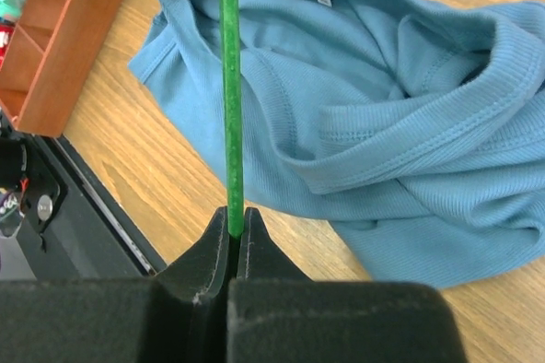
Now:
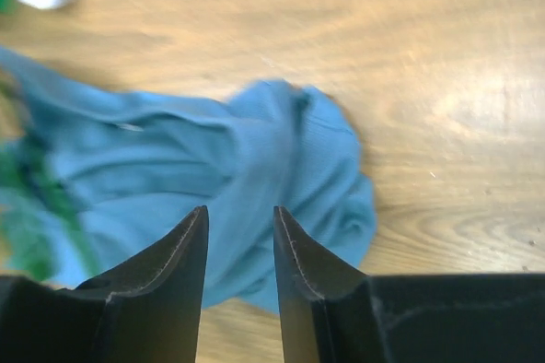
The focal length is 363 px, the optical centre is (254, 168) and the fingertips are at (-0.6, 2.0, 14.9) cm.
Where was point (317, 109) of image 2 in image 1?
out of view
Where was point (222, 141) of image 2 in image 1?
[430, 56]
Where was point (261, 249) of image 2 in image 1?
[402, 189]
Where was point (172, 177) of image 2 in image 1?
[338, 70]
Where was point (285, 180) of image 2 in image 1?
[500, 123]
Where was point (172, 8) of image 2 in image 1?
out of view
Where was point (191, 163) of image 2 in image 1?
[374, 66]
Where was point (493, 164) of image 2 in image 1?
out of view
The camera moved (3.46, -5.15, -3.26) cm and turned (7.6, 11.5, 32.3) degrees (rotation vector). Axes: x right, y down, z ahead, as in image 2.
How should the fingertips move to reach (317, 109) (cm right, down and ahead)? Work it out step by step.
In image 1: out of view, so can't triangulate
Depth by eye ~ 21.4 cm
Right of the camera = (x - centre x) * depth / focal length = (317 - 254) * 21.4 / 363 = 3.7 cm
Down from the camera = (y - centre y) * depth / focal length = (109 - 168) * 21.4 / 363 = -3.5 cm
Offset = (right, down, depth) - fingertips = (3.7, -3.5, 21.4) - (-0.6, 2.0, 14.9) = (4.3, -5.5, 6.5) cm
Between the fingers? no
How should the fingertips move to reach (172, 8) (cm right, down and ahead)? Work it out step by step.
In image 1: out of view, so can't triangulate
Depth by eye ~ 27.7 cm
Right of the camera = (x - centre x) * depth / focal length = (172 - 254) * 27.7 / 363 = -6.3 cm
Down from the camera = (y - centre y) * depth / focal length = (8 - 168) * 27.7 / 363 = -12.2 cm
Offset = (right, down, depth) - fingertips = (-6.3, -12.2, 27.7) - (-0.6, 2.0, 14.9) = (-5.7, -14.2, 12.8) cm
Between the fingers? no
